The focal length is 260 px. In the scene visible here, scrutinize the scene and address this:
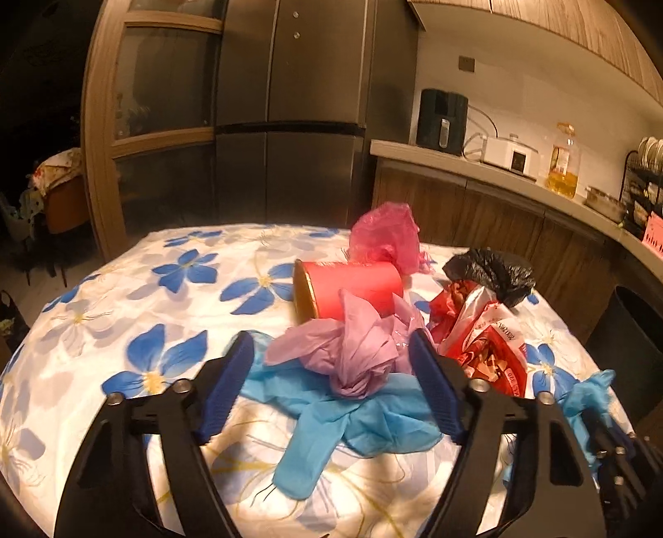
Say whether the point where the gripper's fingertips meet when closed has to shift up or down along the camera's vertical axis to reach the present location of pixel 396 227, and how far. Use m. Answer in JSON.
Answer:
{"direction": "up", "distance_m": 0.084}

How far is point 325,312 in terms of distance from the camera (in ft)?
0.609

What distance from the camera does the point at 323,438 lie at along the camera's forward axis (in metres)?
0.123

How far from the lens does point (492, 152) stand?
0.810 meters

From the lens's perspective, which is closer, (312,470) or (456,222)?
(312,470)

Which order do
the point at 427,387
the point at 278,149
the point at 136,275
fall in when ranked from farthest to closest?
1. the point at 278,149
2. the point at 136,275
3. the point at 427,387

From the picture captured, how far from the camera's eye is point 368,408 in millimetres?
135

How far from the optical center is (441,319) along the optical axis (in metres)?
0.187

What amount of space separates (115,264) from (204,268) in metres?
0.158

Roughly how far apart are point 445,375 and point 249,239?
14.05 inches

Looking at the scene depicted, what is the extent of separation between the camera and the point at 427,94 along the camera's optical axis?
0.873m

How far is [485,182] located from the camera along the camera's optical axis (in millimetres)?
674

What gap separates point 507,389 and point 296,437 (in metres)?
0.147

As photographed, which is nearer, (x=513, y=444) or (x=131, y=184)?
(x=513, y=444)

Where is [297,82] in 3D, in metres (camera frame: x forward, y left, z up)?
(0.691, 0.109, 0.637)

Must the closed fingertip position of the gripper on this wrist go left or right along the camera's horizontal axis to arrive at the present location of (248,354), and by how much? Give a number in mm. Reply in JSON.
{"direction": "left", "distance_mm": 34}

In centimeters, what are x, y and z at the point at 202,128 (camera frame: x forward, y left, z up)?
(95.3, 59.7, 66.9)

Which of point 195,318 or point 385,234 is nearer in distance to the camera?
point 195,318

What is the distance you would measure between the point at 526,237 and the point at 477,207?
0.683ft

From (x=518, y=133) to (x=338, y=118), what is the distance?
0.970m

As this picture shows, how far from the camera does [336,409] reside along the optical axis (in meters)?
0.136

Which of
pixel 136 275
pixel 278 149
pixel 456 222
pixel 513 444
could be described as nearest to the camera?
pixel 513 444

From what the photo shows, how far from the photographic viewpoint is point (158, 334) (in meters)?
0.181

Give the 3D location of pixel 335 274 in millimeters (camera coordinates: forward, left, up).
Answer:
(202, -5, -3)

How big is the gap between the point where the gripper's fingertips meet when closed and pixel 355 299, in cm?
2.8

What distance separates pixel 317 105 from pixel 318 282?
29.31 inches

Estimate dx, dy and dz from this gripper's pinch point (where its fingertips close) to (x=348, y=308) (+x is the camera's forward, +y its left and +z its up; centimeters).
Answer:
(0.6, -1.0, 1.4)
